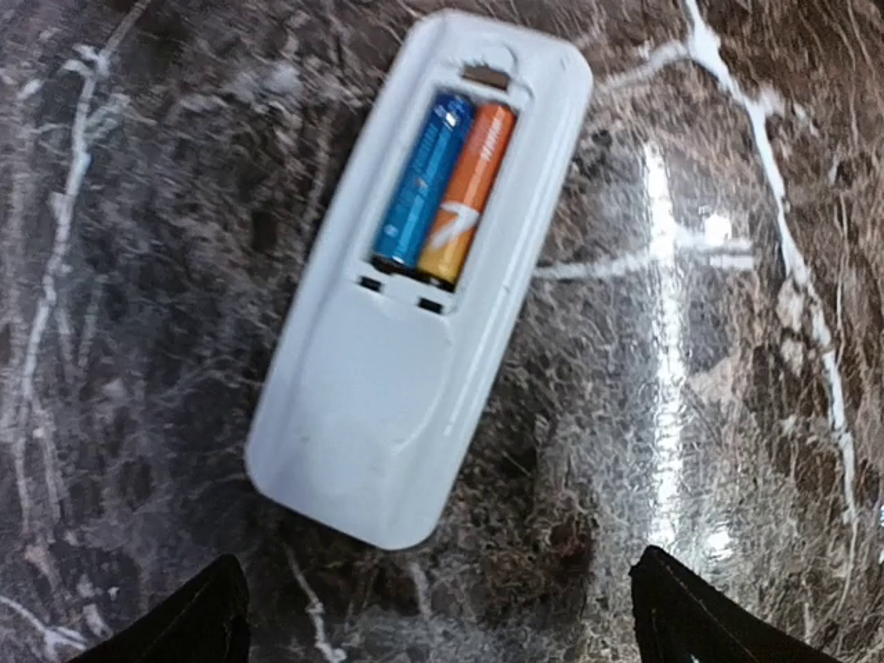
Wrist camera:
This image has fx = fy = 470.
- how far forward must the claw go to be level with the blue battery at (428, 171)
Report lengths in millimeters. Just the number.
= 44
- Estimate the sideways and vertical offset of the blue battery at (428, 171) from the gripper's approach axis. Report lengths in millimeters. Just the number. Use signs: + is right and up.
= -3, 79
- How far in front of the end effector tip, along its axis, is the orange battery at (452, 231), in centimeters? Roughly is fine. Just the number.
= 4
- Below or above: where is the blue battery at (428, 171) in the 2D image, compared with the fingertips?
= above
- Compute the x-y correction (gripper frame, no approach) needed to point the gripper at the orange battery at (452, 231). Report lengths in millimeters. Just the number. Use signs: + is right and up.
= 2, 67
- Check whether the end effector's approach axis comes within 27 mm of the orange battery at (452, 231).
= no
